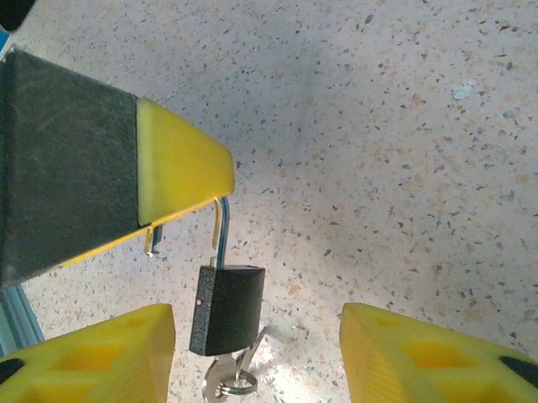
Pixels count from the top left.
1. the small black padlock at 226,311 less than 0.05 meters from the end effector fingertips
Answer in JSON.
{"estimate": true}
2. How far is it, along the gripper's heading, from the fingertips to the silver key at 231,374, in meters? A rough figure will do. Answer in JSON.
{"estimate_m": 0.02}
